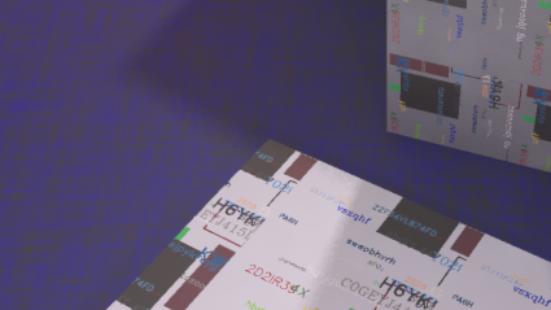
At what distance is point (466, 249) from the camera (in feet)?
1.410

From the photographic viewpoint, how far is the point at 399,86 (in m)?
0.472

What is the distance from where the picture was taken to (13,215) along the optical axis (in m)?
0.476

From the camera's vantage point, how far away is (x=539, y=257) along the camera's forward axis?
17.19 inches

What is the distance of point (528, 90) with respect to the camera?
1.449 ft

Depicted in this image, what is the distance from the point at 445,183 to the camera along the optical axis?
0.470 meters
